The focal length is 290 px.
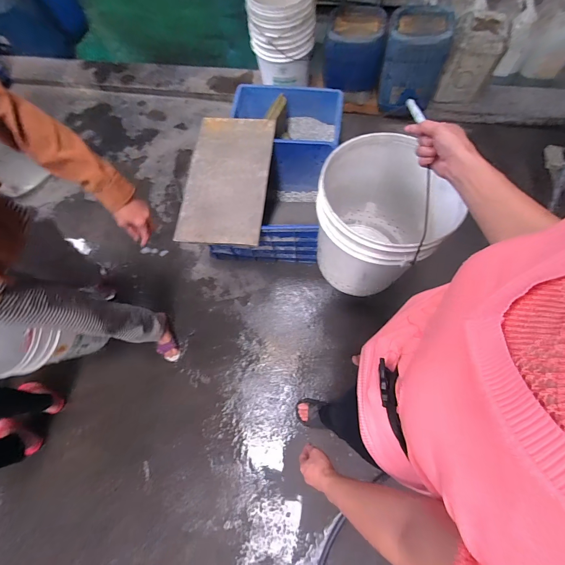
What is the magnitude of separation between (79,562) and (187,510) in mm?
430

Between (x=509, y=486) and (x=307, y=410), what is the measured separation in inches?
43.75

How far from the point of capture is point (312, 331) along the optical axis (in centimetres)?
133.0

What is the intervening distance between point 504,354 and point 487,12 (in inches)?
75.76

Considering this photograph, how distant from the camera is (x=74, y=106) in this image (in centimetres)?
191.2

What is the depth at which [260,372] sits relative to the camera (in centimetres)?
129.1

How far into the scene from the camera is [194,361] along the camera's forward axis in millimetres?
1324

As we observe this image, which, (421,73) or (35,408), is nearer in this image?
(35,408)

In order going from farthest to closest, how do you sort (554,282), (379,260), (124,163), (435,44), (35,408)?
(124,163) > (435,44) > (35,408) > (379,260) > (554,282)

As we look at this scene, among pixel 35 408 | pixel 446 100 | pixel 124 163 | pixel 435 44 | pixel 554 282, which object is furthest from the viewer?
pixel 124 163

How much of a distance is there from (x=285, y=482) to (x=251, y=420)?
10.22 inches

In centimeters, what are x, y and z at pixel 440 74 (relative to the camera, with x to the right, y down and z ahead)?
(76.0, -100.3, 140.8)

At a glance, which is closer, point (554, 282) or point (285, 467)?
point (554, 282)

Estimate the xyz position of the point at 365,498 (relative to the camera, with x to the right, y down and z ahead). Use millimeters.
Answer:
(111, 288, 390)

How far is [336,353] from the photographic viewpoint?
1295mm

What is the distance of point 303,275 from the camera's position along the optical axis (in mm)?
1428

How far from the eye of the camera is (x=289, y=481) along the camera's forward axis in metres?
1.137

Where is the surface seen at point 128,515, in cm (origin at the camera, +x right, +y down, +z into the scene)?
(-60.5, 91.5, 114.6)

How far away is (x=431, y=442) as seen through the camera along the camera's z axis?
215 mm

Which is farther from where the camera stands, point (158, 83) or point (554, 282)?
point (158, 83)

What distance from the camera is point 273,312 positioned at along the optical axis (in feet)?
4.468

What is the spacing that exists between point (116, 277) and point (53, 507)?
38.57 inches

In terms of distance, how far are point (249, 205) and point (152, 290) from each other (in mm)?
721
